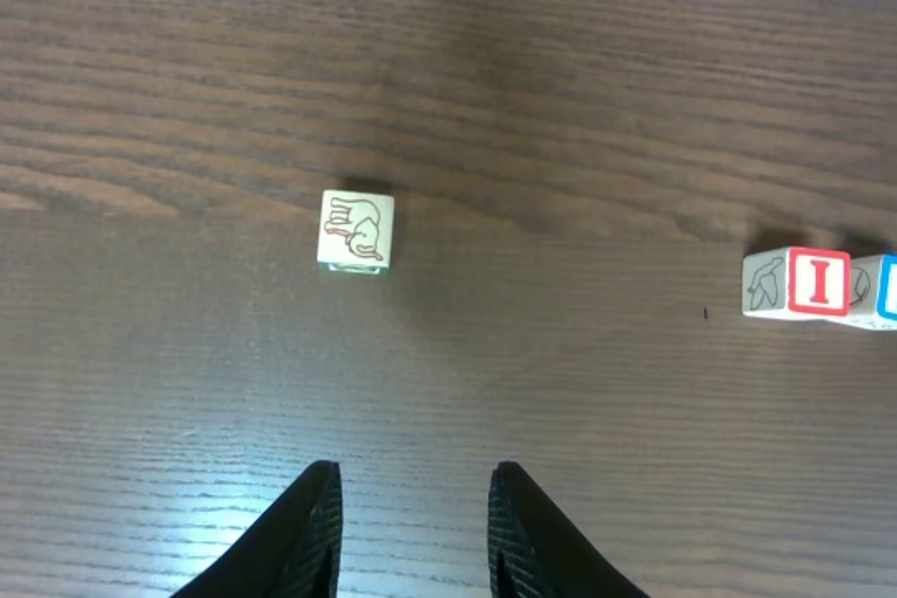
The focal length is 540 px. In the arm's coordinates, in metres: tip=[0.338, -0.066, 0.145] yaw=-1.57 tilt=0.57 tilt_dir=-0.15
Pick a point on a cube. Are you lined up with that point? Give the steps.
Cube: pixel (892, 279)
Where the gripper would land: (377, 406)
Error right in the image ≈ 0.226 m
Error up in the image ≈ 0.059 m
Image right, in the arm's axes = (cos(yaw), sin(yaw)) = (cos(-1.57), sin(-1.57)) = (0.001, -1.000)
Image up, in the arm's axes = (-sin(yaw), cos(yaw)) = (1.000, 0.001)
Move = error right × image right + error up × image up = 0.226 × (0.001, -1.000) + 0.059 × (1.000, 0.001) = (0.059, -0.226) m
Target = tip + move = (0.338, -0.066) + (0.059, -0.226) = (0.397, -0.292) m
Distance to move = √(0.059² + (-0.226)²) = 0.234 m
Lined up (within 0.02 m)? 0.234 ≥ 0.02, so no
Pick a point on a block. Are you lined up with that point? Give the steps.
Block: pixel (357, 213)
Where the gripper would land: (377, 406)
Error right in the image ≈ -0.011 m
Error up in the image ≈ 0.083 m
Image right, in the arm's axes = (cos(yaw), sin(yaw)) = (cos(-1.57), sin(-1.57)) = (0.001, -1.000)
Image up, in the arm's axes = (-sin(yaw), cos(yaw)) = (1.000, 0.001)
Move = error right × image right + error up × image up = -0.011 × (0.001, -1.000) + 0.083 × (1.000, 0.001) = (0.083, 0.011) m
Target = tip + move = (0.338, -0.066) + (0.083, 0.011) = (0.421, -0.055) m
Distance to move = √(0.083² + 0.011²) = 0.084 m
Lined up (within 0.02 m)? 0.084 ≥ 0.02, so no
